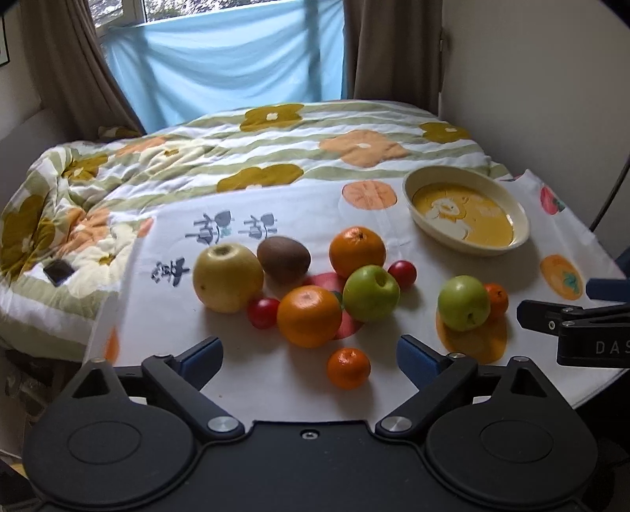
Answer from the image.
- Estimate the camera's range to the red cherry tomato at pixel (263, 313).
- about 27.0 cm
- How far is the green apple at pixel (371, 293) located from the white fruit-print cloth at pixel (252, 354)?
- about 12.4 cm
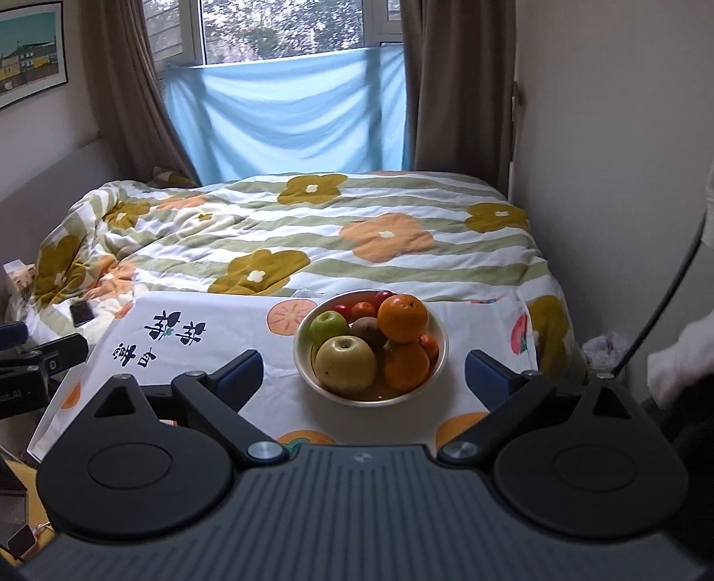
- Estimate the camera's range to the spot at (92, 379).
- about 38.9 cm
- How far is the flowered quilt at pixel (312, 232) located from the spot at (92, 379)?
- about 79.0 cm
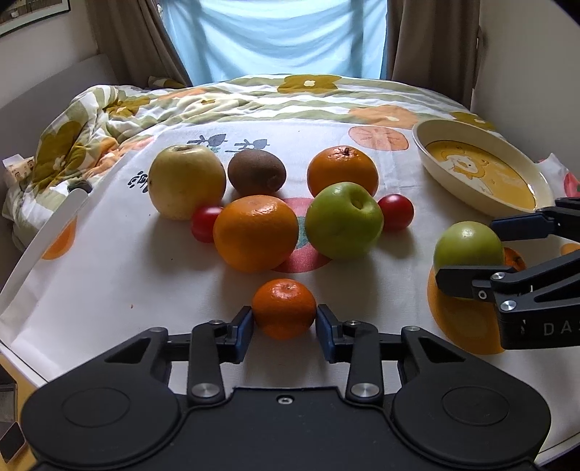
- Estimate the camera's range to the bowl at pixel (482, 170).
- about 26.1 cm
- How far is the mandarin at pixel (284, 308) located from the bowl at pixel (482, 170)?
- about 30.4 cm
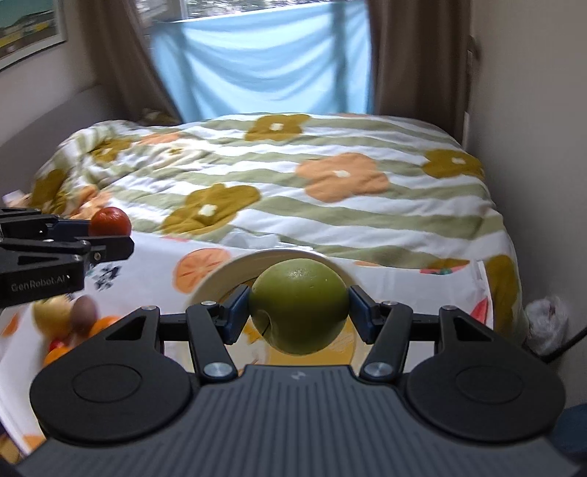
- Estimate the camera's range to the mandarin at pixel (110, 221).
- about 16.3 cm
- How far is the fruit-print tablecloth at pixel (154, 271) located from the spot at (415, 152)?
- about 89.8 cm
